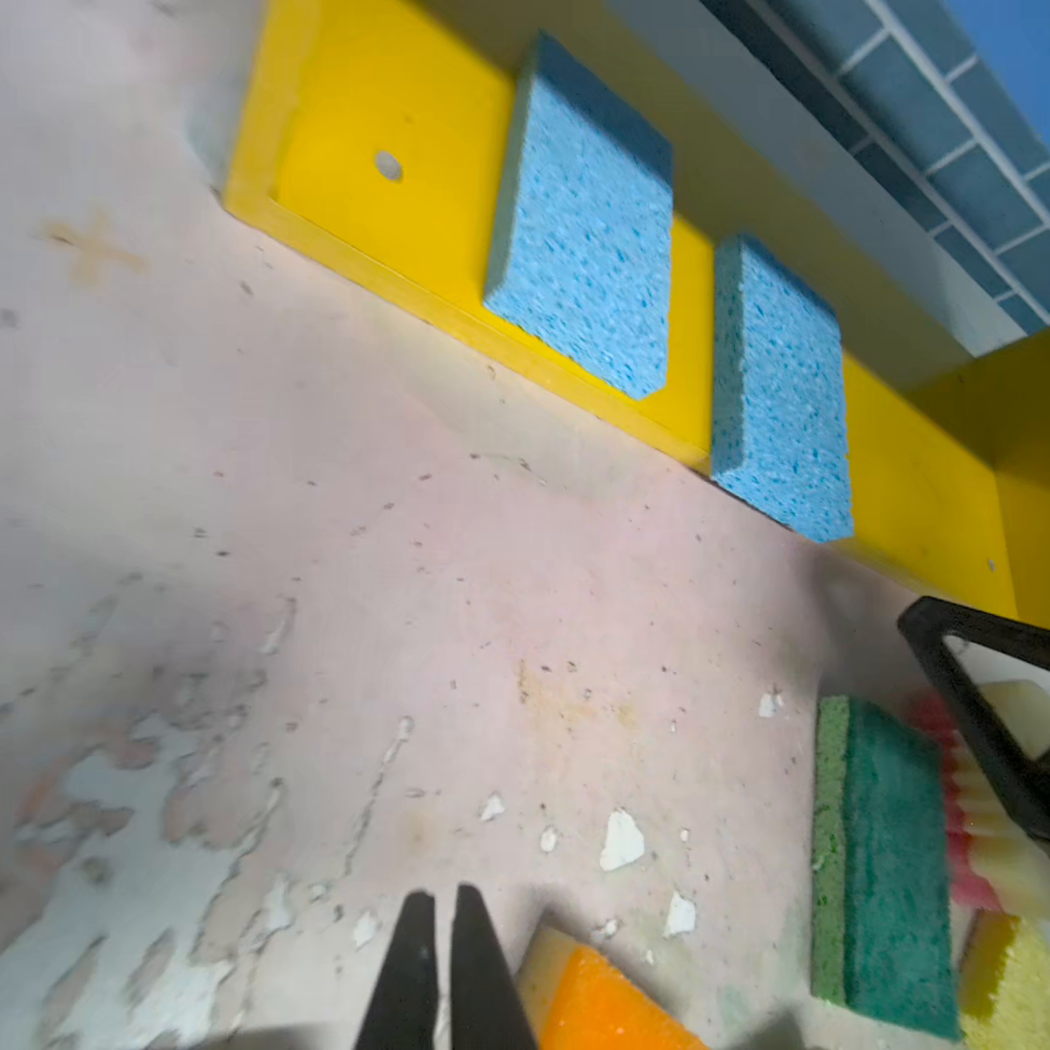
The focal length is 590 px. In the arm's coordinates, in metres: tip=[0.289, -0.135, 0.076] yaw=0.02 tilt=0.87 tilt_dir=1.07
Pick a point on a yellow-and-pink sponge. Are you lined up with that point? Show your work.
Yellow-and-pink sponge: pixel (968, 817)
Where the gripper would land, going straight down: (297, 853)
Error right in the picture ≈ 0.315 m
Error up in the picture ≈ -0.008 m (as if seen from straight overhead; perspective puts the point's pixel above the landing spot)
Picture right, in the arm's axes = (cos(yaw), sin(yaw)) = (cos(0.02), sin(0.02)) = (1.000, 0.020)
Picture up, in the arm's axes = (-sin(yaw), cos(yaw)) = (-0.020, 1.000)
Move = error right × picture right + error up × picture up = 0.315 × (1.000, 0.020) + (-0.008) × (-0.020, 1.000) = (0.315, -0.002) m
Goal = tip + move = (0.289, -0.135) + (0.315, -0.002) = (0.604, -0.137) m
Distance to move = √(0.315² + (-0.002)²) = 0.315 m
Lined up (within 0.02 m)? 0.315 ≥ 0.02, so no
